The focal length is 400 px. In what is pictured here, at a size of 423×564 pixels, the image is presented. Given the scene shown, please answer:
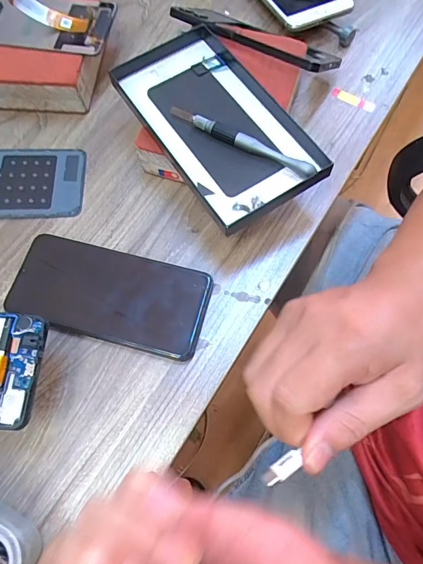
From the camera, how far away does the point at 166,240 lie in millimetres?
353

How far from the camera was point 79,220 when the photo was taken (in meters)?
0.362

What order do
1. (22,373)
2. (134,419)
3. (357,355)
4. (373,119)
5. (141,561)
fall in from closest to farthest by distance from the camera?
(141,561), (357,355), (22,373), (134,419), (373,119)

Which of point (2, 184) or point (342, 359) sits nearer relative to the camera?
point (342, 359)

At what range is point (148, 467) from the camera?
0.285m

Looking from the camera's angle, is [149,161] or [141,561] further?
[149,161]

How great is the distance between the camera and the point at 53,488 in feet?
0.929

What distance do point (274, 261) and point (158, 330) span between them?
0.115 metres

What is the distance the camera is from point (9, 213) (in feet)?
1.194

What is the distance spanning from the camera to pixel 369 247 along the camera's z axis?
1.625 ft

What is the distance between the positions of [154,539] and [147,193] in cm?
28.4

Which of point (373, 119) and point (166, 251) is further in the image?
point (373, 119)

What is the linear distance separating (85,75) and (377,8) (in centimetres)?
32.9

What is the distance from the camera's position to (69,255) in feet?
1.119

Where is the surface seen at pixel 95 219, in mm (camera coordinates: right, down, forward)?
(-106, -57, 363)

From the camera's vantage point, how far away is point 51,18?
0.392 metres

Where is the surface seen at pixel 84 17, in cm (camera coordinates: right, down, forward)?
(-12.8, -26.6, 39.8)

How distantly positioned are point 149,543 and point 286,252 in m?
0.244

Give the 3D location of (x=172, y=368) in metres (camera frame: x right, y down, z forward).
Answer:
(-0.030, 0.068, 0.312)

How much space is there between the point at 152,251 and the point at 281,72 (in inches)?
8.06

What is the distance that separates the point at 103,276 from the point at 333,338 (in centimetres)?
19.9

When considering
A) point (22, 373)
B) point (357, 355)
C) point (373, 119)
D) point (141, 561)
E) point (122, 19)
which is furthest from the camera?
point (122, 19)

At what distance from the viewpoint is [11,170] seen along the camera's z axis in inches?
14.91
